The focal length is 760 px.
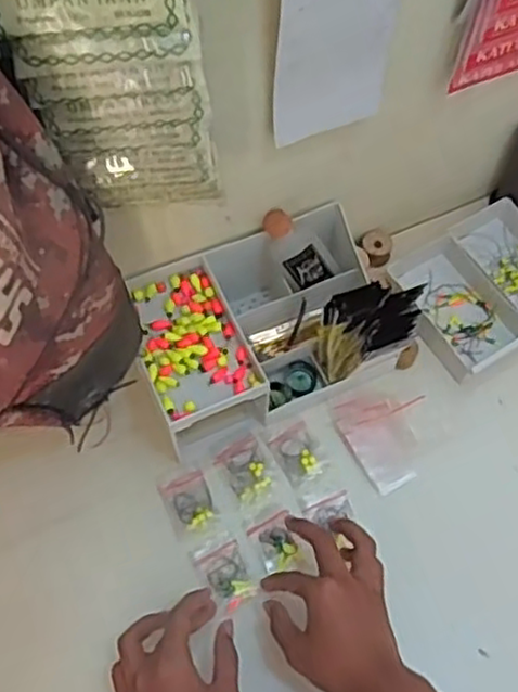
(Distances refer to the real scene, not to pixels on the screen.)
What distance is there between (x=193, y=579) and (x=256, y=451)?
4.87 inches

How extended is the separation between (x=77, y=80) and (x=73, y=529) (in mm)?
409

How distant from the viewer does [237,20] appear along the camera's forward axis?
0.491 metres

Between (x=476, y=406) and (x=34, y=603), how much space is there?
1.422ft

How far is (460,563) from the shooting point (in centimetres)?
67.4

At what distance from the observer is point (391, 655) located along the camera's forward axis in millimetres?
543

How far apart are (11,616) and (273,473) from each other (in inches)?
9.80

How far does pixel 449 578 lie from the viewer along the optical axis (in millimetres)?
669

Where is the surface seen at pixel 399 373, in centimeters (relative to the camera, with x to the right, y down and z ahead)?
(13.6, 2.7, 73.4)

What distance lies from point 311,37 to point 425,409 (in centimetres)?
36.6

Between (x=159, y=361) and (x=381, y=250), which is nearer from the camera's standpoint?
(x=159, y=361)

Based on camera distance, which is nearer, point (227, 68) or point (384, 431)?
point (227, 68)

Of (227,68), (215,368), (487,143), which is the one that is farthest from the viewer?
(487,143)

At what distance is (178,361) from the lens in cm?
65.1

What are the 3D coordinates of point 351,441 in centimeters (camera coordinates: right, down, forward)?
(8.5, 8.8, 69.4)

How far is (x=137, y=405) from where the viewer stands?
2.334ft

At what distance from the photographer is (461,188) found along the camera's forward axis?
0.773 metres

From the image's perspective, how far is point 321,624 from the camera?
554 millimetres

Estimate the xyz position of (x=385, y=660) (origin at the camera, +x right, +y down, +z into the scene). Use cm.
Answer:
(8.9, 22.1, 53.3)

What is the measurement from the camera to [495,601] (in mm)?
660

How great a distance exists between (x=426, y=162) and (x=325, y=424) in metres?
0.281

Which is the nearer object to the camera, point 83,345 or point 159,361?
point 83,345

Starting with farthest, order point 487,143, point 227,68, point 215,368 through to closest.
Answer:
point 487,143 → point 215,368 → point 227,68
